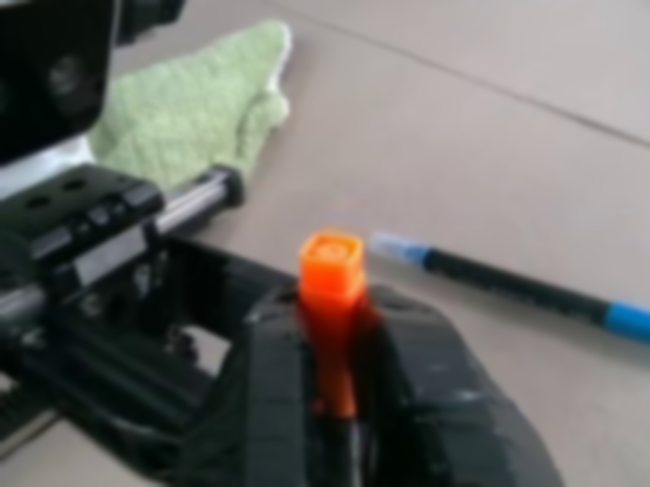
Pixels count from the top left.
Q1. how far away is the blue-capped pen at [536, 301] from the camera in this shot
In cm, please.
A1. Roughly 24.0 cm

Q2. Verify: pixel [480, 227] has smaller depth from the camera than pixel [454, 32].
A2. Yes

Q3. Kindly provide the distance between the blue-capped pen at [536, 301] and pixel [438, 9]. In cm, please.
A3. Roughly 25.7 cm

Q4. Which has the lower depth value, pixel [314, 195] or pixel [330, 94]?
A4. Pixel [314, 195]

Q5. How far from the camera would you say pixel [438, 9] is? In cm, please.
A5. Roughly 41.4 cm

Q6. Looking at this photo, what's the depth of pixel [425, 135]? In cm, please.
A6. Roughly 33.5 cm

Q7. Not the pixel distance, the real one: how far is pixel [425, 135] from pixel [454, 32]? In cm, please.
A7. Roughly 10.0 cm

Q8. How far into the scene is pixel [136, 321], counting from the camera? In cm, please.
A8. Roughly 14.0 cm

